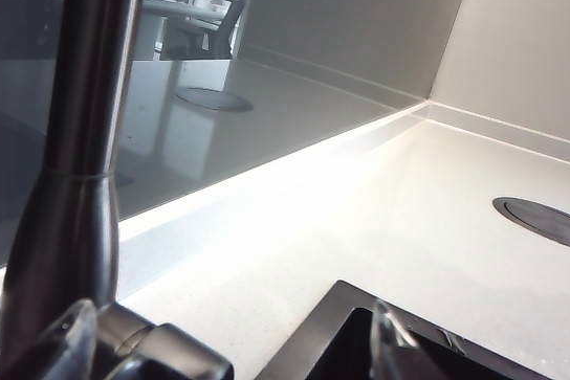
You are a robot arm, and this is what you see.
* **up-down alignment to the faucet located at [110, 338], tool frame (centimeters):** down by 7.1
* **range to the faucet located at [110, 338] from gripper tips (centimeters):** 10.1
